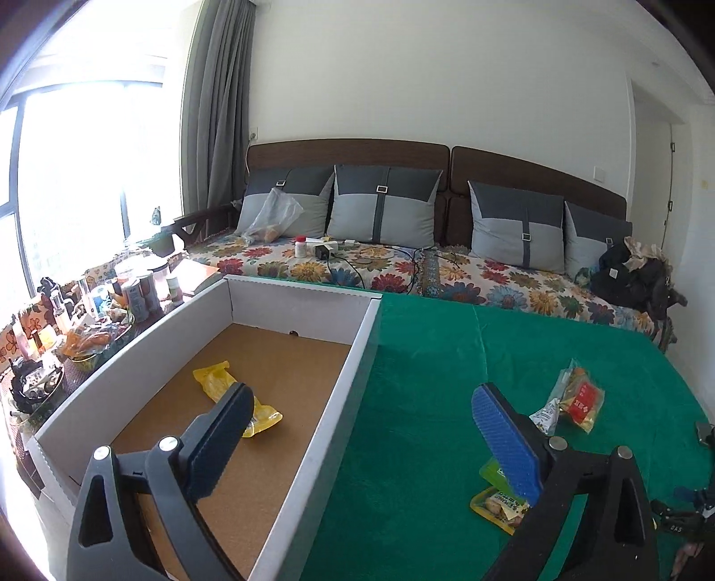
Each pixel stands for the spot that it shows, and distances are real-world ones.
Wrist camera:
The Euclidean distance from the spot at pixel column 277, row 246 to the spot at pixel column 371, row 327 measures 106.7 centimeters.
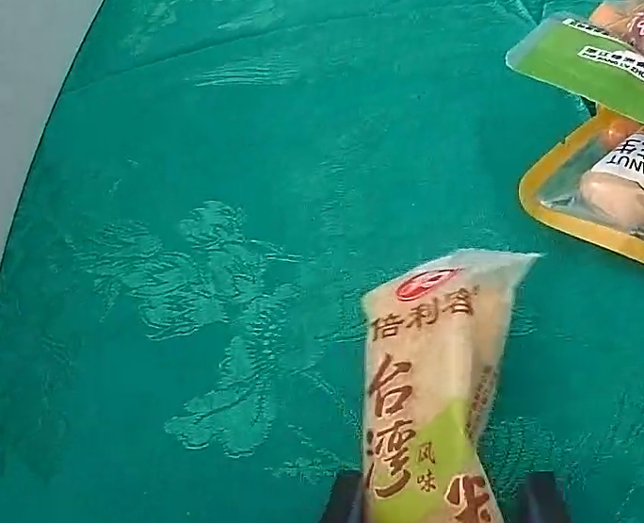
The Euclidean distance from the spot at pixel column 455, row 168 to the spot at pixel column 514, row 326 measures 6.0 centimeters.
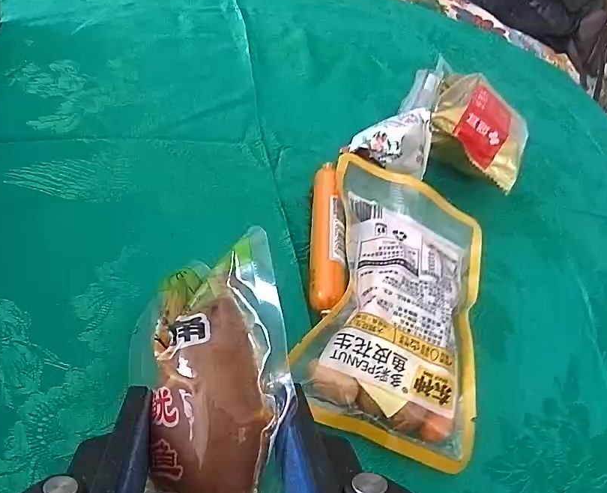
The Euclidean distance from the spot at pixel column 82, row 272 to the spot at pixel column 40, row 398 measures 5.9 centimeters.
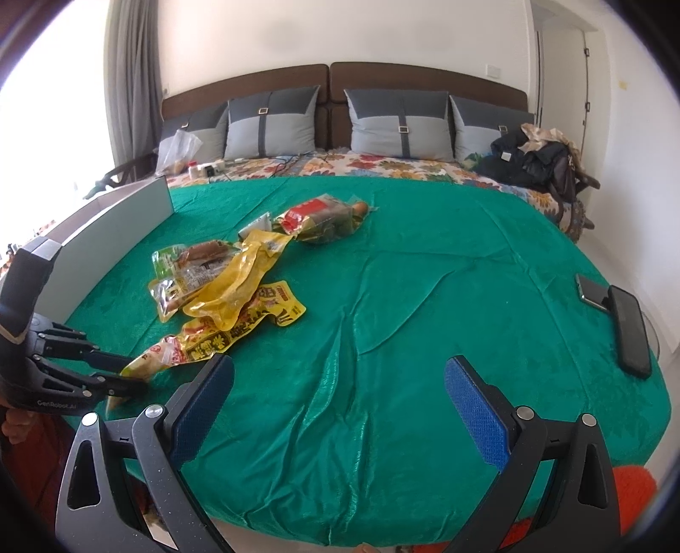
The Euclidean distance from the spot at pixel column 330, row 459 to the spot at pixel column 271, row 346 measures 11.7 centimeters.
